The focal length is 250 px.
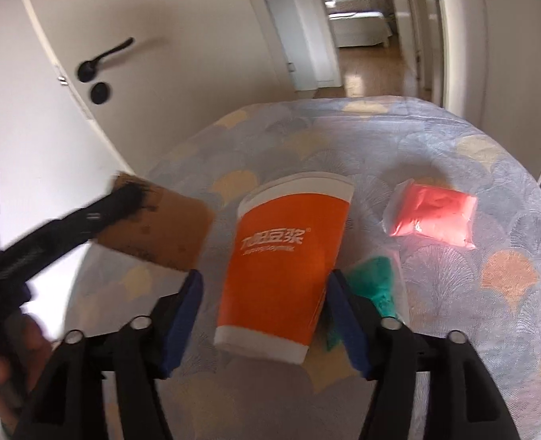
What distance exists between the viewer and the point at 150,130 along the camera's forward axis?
1.770ft

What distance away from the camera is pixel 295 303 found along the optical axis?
0.383ft

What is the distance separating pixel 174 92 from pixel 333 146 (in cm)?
53.6

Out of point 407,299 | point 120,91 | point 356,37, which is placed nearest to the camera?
point 407,299

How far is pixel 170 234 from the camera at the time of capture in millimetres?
162

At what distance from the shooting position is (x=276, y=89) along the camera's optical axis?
102.3 centimetres

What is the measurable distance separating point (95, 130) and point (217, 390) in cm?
57.5

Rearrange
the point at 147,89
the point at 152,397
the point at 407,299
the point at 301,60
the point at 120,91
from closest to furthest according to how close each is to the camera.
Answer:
the point at 152,397 → the point at 407,299 → the point at 120,91 → the point at 147,89 → the point at 301,60

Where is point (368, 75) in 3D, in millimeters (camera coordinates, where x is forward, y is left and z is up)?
(2067, -1013, 1484)

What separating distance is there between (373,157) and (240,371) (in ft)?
0.71

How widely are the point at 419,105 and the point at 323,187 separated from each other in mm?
213

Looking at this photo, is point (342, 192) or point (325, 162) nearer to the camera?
point (342, 192)

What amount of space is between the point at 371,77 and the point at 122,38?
7.776ft

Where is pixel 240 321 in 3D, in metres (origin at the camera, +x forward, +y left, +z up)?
(0.118, 0.015, -0.052)

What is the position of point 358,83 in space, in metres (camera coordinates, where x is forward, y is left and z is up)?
(1.997, -0.851, 1.314)

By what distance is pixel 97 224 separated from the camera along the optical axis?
0.392ft

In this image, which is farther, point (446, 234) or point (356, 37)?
point (356, 37)

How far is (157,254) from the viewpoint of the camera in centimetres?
15.9

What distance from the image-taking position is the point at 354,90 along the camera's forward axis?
1.92 meters

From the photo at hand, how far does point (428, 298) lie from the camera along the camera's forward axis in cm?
13.1

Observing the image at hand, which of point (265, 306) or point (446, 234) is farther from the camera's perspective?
point (446, 234)

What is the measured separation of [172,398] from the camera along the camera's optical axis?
142 millimetres

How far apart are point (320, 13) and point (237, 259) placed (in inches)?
88.48
